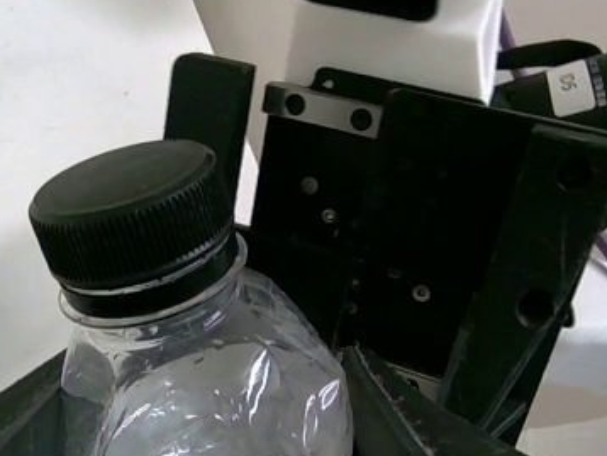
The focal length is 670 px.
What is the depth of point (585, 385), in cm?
33.5
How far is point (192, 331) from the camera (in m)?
0.110
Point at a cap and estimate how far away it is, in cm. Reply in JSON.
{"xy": [134, 217], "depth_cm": 9.8}
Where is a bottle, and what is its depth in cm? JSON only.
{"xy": [207, 397], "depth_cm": 10.6}
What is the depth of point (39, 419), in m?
0.105
